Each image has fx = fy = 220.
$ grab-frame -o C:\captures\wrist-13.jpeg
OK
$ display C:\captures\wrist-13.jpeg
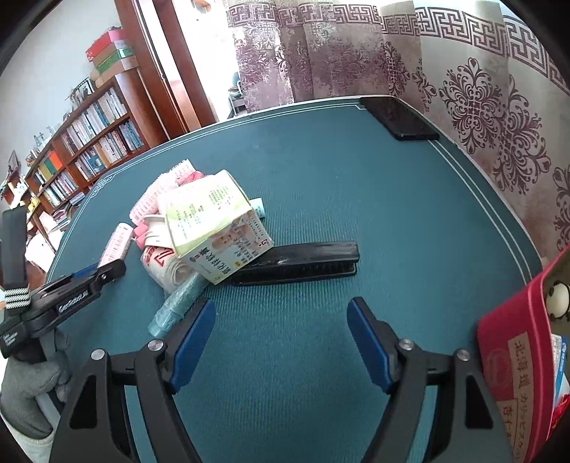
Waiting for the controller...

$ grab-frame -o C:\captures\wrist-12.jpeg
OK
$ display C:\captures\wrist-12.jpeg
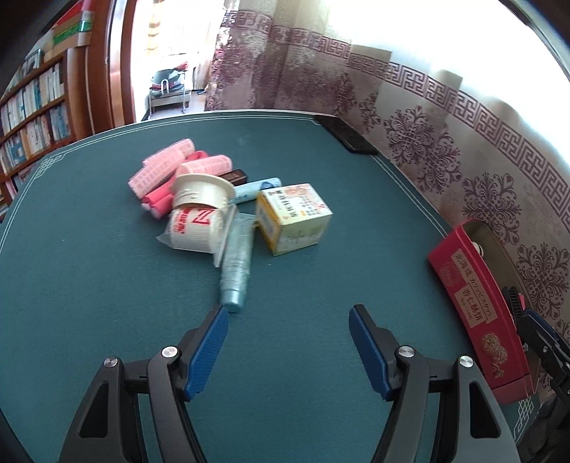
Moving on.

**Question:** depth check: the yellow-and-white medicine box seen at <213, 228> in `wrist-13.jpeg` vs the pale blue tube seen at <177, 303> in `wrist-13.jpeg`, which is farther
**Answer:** pale blue tube

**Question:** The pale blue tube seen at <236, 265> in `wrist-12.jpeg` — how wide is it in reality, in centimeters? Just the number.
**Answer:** 2.5

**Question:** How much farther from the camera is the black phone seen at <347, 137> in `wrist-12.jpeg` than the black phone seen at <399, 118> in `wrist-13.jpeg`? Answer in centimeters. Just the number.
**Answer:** 14.0

